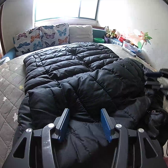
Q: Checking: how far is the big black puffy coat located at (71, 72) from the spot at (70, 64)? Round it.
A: 5 centimeters
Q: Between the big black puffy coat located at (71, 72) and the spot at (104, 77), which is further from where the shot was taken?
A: the big black puffy coat located at (71, 72)
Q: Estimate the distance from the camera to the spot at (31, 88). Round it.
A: 15 centimeters
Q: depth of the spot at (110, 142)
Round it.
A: 6 centimeters
